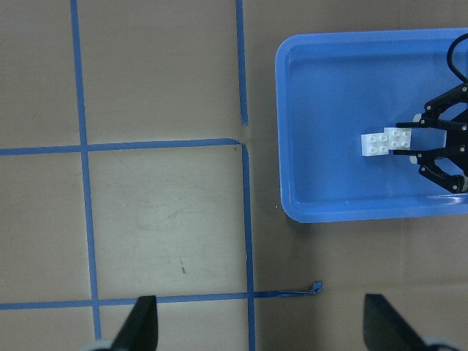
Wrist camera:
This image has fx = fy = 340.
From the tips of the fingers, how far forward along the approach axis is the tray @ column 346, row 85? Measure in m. roughly 0.363 m
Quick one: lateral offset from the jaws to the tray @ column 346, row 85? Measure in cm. 15.4 cm right
